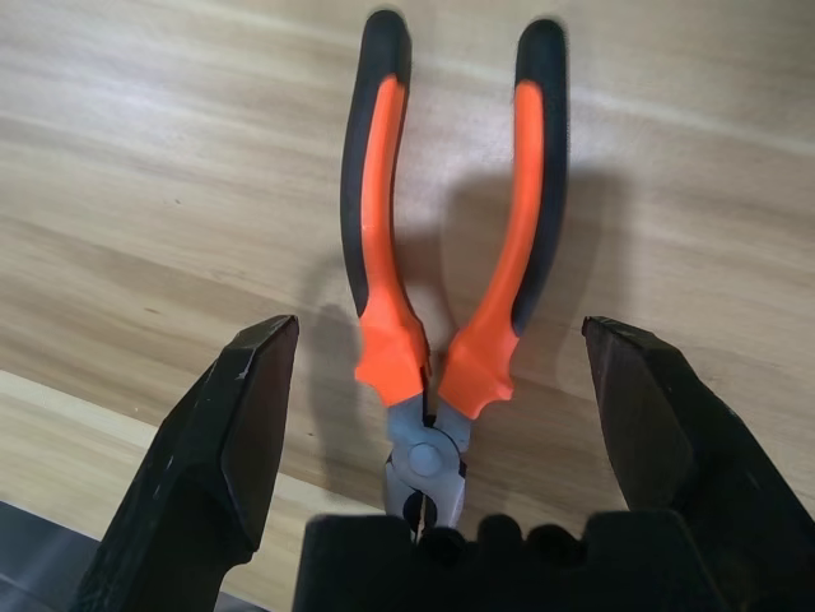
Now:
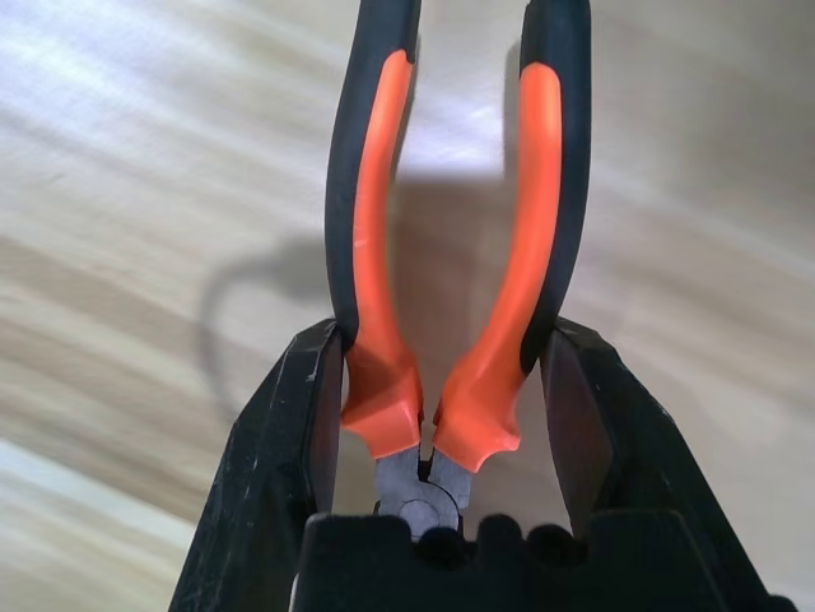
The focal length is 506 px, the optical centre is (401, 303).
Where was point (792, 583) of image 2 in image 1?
out of view
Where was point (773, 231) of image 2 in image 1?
out of view
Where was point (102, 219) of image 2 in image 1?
[217, 233]
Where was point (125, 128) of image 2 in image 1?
[225, 152]
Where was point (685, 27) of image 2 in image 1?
out of view
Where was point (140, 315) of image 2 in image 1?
[258, 310]
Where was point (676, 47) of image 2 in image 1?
out of view
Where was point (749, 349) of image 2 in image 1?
out of view
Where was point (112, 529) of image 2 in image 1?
hidden
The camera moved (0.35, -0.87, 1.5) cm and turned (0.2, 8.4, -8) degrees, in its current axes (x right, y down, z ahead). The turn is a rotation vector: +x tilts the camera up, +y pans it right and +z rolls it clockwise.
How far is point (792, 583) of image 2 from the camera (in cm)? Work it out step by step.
Match in image 1: out of view, so can't triangulate
Estimated depth: about 13.5 cm
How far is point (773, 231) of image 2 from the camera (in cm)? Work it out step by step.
Match in image 1: out of view, so can't triangulate
Estimated depth: about 12.6 cm
